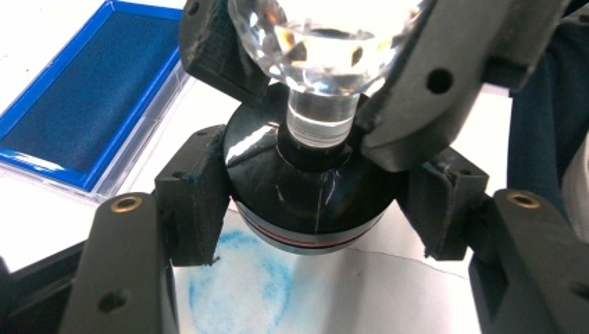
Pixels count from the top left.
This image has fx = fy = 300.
**Question:** Tell me the distance from the camera to the stamp located at x=313, y=188. Use millimetres.
**Answer:** 84

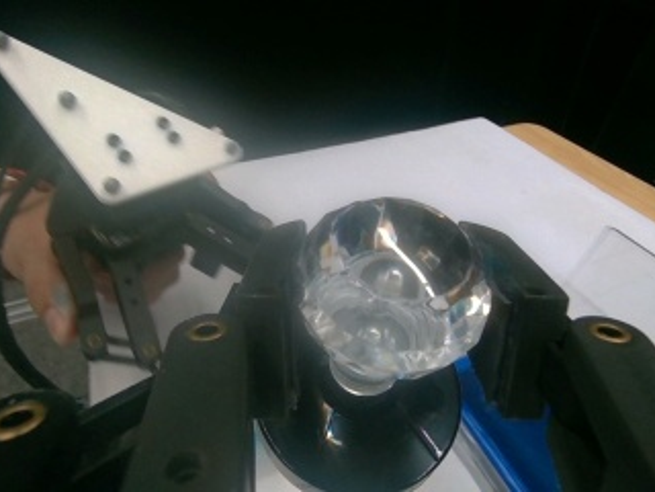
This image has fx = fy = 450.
**Question:** Tell me the distance from the camera to the spot at pixel x=158, y=306. Use millimetres.
**Answer:** 328

